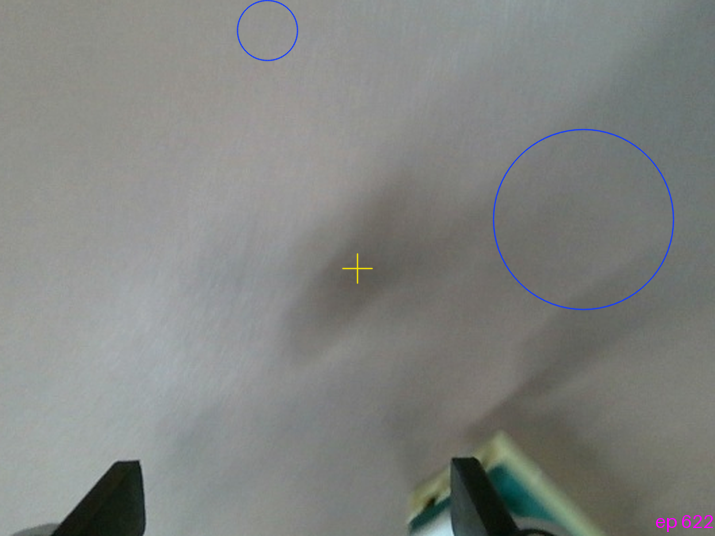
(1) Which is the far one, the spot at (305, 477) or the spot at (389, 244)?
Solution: The spot at (305, 477).
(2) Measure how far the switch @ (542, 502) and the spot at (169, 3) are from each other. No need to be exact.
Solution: 8 in.
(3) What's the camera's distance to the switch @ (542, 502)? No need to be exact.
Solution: 7 in.
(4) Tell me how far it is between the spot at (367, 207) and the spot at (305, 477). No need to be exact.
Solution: 5 in.
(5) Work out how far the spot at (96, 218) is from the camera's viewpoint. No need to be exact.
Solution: 8 in.
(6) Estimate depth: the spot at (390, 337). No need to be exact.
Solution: 7 in.
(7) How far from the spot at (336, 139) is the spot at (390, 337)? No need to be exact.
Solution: 3 in.
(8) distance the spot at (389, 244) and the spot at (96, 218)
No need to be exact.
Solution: 4 in.
